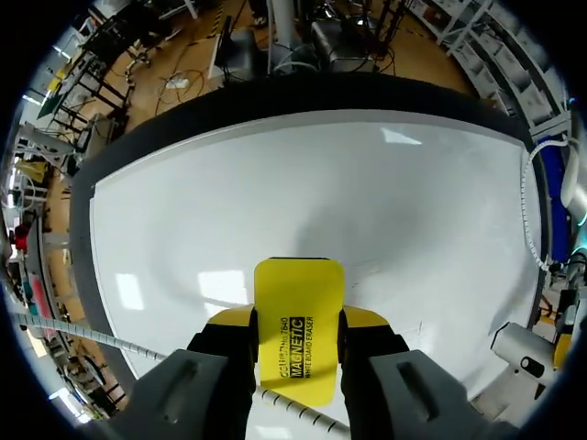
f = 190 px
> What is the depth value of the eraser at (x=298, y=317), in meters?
0.087m
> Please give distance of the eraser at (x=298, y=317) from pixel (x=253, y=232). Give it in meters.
0.099m
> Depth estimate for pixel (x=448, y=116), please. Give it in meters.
0.169m
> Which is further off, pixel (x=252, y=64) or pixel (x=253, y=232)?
pixel (x=252, y=64)
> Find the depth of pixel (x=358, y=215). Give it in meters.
0.167m
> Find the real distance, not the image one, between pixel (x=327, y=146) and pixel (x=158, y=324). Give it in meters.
0.281m
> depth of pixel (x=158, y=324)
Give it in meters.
0.167m
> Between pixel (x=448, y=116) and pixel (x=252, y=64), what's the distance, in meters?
0.889m
